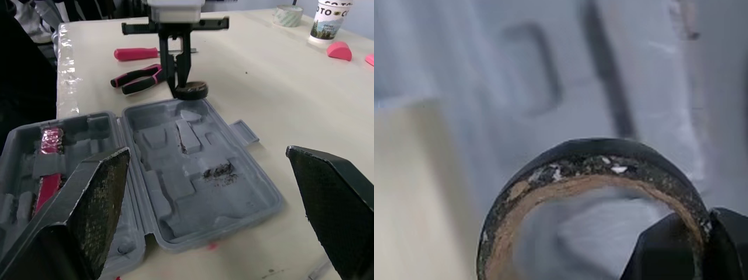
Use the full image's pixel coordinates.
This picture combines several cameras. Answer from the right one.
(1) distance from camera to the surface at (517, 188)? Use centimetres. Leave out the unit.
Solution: 8.4
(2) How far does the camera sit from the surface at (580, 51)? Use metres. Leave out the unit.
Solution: 0.144
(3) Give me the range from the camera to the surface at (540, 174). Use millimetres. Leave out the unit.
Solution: 82
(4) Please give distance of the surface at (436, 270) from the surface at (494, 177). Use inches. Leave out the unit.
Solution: 1.3
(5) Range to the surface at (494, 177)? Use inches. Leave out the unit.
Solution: 5.6
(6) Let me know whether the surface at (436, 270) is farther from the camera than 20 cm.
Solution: No.
